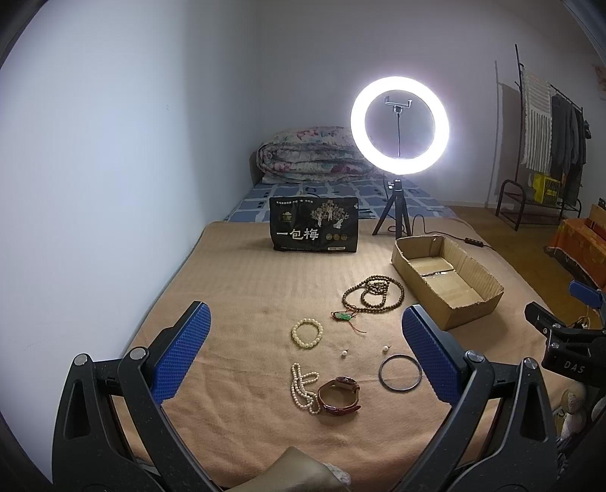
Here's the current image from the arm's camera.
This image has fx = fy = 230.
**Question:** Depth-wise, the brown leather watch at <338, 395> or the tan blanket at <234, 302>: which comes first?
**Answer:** the brown leather watch

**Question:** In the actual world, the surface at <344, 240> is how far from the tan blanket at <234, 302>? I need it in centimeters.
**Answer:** 32.2 cm

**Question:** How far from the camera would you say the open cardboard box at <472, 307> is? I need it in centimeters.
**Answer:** 32.2 cm

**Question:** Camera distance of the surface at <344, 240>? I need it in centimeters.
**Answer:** 61.2 cm

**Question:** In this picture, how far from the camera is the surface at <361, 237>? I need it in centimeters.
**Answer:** 70.2 cm

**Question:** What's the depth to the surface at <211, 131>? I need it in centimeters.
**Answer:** 76.5 cm

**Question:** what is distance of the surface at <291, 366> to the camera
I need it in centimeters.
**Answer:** 32.9 cm

